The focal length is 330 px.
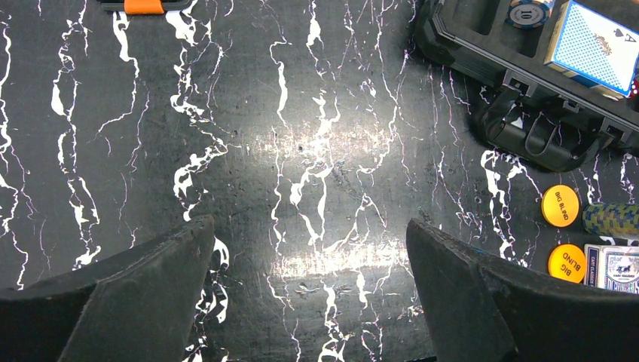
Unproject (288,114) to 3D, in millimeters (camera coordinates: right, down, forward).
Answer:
(-24, -69, 321)

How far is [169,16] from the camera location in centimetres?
30.1

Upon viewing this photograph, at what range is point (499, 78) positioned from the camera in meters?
0.316

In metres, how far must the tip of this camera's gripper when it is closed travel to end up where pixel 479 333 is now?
0.082

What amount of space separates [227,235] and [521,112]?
1.146 ft

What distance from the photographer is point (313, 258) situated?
1.060ft

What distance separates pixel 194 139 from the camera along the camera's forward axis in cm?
30.4

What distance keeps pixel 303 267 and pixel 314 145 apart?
12.1 centimetres

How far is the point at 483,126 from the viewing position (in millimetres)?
342

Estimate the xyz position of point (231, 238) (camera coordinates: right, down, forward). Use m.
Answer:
(-0.078, 0.052, 0.309)

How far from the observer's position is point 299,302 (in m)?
0.320

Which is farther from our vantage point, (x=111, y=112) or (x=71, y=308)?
(x=111, y=112)

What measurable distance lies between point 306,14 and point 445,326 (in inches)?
12.30

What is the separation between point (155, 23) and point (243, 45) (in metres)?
0.081

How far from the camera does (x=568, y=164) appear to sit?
0.355m

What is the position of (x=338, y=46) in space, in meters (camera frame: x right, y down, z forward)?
(0.026, -0.140, 0.331)

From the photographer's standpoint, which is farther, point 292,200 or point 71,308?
point 292,200

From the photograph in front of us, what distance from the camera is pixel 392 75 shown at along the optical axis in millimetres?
341

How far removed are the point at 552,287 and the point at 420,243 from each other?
0.060 m

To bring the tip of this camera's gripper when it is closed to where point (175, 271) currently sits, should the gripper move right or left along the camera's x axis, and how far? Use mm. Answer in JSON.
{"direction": "left", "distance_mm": 44}

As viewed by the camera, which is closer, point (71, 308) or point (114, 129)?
point (71, 308)

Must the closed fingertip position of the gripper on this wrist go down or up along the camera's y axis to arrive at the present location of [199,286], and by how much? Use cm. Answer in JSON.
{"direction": "down", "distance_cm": 2.4}

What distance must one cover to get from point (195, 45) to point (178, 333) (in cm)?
27.3

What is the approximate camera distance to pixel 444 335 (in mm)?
106

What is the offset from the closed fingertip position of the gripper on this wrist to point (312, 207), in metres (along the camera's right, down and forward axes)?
(0.001, 0.005, 0.174)
